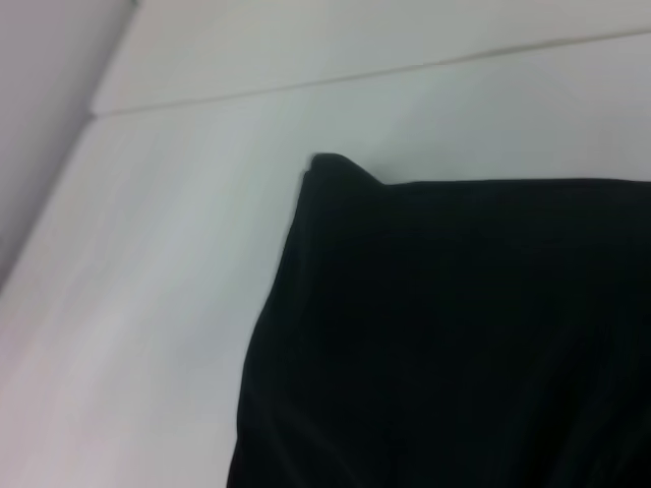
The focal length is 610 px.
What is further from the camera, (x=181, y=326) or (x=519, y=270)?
(x=181, y=326)

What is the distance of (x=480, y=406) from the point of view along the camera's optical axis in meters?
0.293

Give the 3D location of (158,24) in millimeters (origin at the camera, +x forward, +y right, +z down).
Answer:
(783, -220, -279)

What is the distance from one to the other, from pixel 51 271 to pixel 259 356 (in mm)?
368

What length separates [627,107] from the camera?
31.7 cm

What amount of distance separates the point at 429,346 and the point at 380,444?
0.056 meters

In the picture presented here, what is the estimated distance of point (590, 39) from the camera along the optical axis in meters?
0.351

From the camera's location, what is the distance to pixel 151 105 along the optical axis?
692mm

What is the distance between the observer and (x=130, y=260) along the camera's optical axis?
56.7 centimetres

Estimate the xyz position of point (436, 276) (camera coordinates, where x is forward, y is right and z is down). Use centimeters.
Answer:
(34.1, 5.8, 1.7)

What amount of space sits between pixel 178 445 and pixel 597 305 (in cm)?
28.1

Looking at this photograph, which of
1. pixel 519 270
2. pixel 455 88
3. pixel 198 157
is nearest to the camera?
pixel 519 270

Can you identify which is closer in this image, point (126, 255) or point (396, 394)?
point (396, 394)

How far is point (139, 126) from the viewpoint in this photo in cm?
68.7

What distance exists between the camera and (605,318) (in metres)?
0.275

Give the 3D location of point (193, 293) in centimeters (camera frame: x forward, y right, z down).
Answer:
(48.2, -10.8, 3.7)

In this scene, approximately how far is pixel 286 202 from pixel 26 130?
19.21 inches

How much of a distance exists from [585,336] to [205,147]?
398 mm

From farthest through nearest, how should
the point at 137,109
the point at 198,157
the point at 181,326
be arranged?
the point at 137,109
the point at 198,157
the point at 181,326

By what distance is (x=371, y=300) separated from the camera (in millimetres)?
363

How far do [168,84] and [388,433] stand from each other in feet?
1.657

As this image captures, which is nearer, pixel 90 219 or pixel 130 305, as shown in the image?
pixel 130 305

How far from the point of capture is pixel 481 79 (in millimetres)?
388
